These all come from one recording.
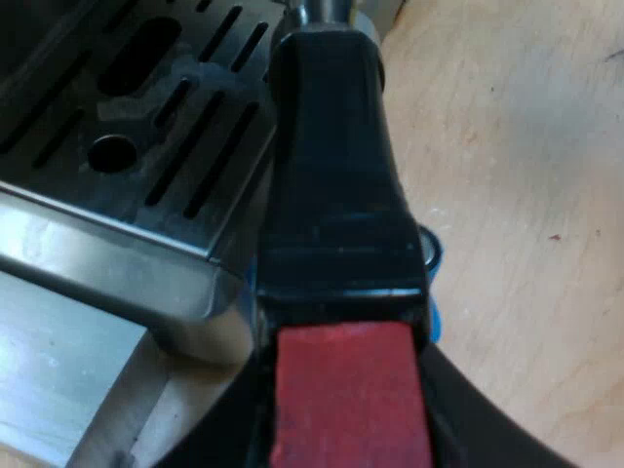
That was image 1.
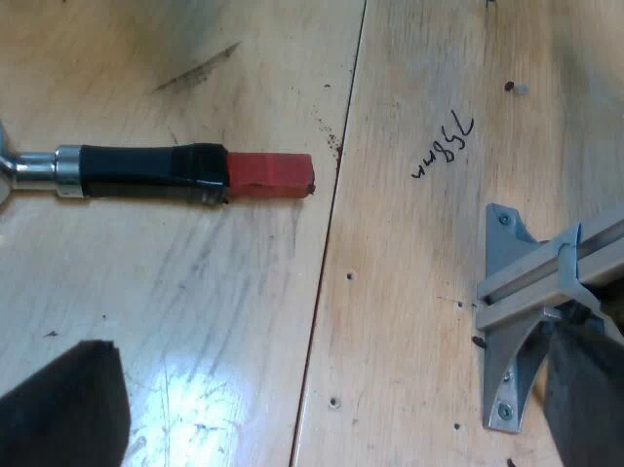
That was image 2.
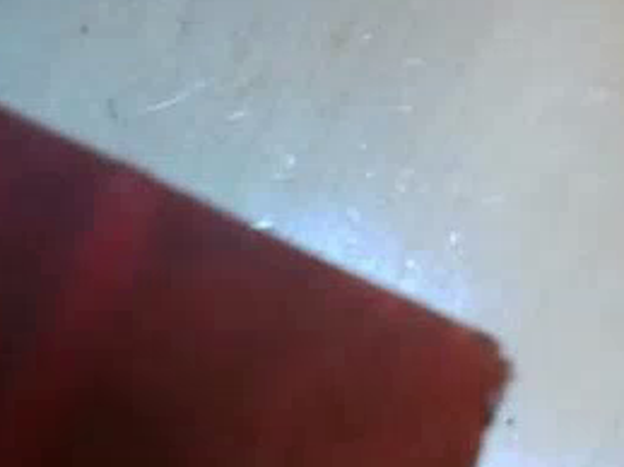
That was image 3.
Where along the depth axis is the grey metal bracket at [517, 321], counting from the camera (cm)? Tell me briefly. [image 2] I'd say 31.8 cm.
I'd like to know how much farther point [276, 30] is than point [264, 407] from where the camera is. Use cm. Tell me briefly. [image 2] Roughly 9.2 cm.
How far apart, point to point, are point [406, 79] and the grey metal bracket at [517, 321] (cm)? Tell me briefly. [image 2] Roughly 18.4 cm.
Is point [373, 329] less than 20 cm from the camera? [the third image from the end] yep
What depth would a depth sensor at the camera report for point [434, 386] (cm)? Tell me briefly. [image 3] I'd say 7.7 cm.
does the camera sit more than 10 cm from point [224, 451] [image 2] yep
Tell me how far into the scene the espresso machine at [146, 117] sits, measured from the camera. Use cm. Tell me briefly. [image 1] Approximately 24.9 cm.
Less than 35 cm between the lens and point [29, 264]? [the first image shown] yep
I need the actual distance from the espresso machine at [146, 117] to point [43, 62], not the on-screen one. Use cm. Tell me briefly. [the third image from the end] About 5.7 cm apart.
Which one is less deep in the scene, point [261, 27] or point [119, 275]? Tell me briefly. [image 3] Point [119, 275] is in front.
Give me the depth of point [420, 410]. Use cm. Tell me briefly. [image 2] Estimated at 31.8 cm.
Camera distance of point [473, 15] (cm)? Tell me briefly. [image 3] Roughly 28.4 cm from the viewpoint.
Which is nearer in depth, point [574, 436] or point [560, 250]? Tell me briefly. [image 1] Should be point [574, 436].
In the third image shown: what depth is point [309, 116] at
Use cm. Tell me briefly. It's 27.6 cm away.
